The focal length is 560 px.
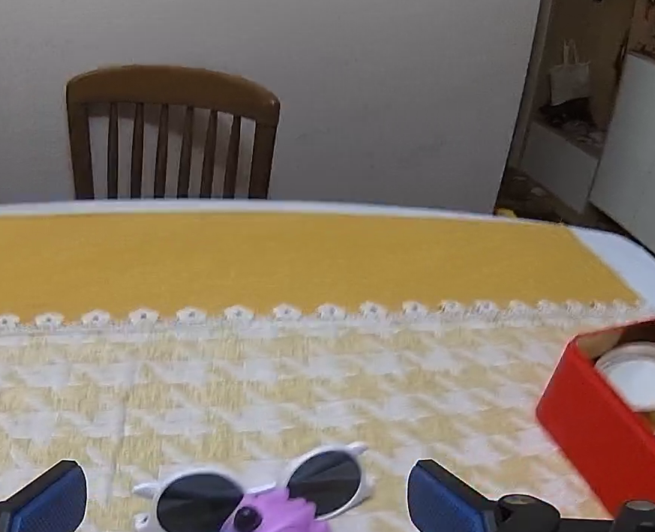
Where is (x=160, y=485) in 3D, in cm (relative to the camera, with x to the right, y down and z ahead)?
(-7.6, 10.0, 23.6)

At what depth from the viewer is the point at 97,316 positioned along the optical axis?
0.386 m

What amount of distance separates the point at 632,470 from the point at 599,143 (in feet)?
9.209

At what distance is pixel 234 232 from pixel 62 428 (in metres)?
0.270

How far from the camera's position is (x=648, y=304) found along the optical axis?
55.1 centimetres

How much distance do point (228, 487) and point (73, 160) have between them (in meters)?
1.054

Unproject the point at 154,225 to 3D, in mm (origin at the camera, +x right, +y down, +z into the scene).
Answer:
(-163, -40, 515)

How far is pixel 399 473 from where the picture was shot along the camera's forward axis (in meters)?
0.308

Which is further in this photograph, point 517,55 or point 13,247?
point 517,55

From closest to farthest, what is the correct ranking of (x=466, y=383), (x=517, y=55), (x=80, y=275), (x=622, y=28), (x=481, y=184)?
(x=466, y=383)
(x=80, y=275)
(x=517, y=55)
(x=481, y=184)
(x=622, y=28)

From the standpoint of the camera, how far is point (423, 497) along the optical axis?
0.405 ft

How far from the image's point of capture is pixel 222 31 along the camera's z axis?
1100 millimetres

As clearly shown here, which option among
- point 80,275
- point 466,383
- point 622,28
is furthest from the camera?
point 622,28

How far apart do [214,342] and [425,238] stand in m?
0.273

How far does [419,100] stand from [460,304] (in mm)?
944

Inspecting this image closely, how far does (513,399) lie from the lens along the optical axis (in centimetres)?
38.2

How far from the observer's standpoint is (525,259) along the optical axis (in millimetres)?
577

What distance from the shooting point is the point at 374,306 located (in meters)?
0.451

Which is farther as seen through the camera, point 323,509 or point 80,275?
point 80,275

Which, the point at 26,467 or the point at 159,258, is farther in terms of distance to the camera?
the point at 159,258

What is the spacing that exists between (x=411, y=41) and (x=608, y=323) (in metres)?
0.928

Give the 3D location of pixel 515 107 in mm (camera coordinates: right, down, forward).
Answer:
(503, -423, 1392)

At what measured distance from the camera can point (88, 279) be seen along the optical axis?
42.5 centimetres
